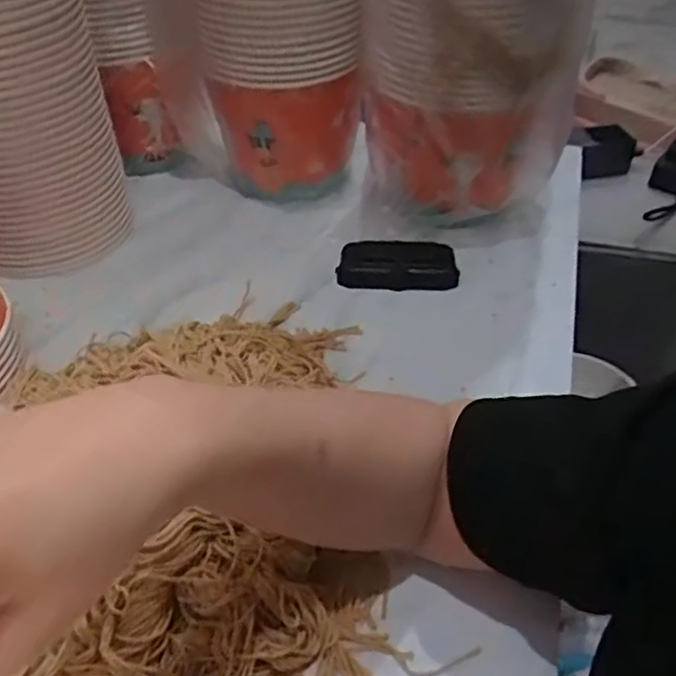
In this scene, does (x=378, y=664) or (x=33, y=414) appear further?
(x=378, y=664)

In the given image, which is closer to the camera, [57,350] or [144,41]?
[57,350]

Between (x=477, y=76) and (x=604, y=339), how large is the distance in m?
0.35

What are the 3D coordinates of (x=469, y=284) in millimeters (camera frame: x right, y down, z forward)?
(118, -48, 614)

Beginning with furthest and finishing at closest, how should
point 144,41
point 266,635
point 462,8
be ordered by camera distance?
point 144,41
point 462,8
point 266,635

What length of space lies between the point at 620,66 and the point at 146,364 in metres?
1.24

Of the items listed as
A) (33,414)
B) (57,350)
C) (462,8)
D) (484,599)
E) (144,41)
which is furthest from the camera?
(144,41)

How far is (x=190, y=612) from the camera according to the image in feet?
1.20

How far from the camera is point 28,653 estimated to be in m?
0.19

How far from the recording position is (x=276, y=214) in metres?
0.70

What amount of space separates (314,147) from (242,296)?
16.8cm

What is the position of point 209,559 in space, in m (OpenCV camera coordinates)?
(-0.069, 0.120, 0.372)

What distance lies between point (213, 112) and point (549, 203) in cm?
35.3

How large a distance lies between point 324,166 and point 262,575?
1.453ft

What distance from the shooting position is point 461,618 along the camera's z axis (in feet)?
1.31

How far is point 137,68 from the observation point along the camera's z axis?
67.5 cm

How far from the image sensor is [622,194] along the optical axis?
834 millimetres

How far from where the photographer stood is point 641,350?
76.8cm

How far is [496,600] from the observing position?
1.333 ft

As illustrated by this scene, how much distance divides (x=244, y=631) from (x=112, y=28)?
0.56 metres

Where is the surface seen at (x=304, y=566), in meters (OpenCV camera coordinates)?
(-0.019, 0.131, 0.396)

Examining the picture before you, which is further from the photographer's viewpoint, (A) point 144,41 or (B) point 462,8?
(A) point 144,41

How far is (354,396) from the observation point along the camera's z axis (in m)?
0.35
